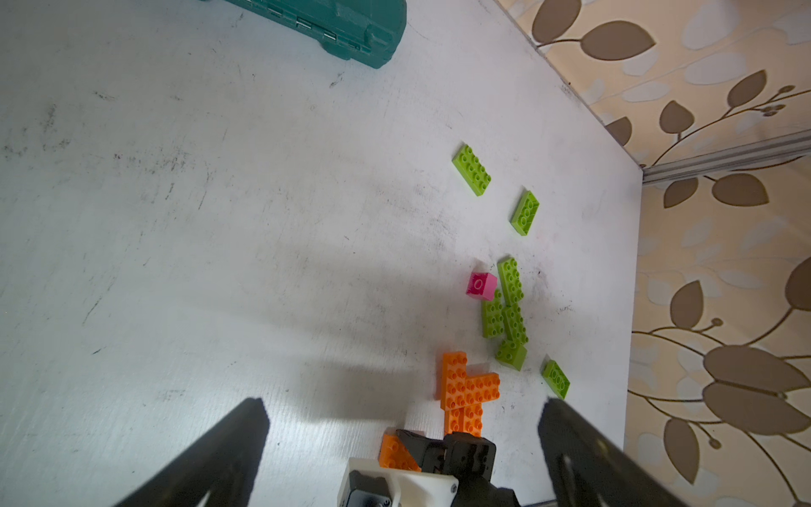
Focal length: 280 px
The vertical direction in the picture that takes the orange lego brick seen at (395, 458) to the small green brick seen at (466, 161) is up.
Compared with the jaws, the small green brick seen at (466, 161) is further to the right in the image.
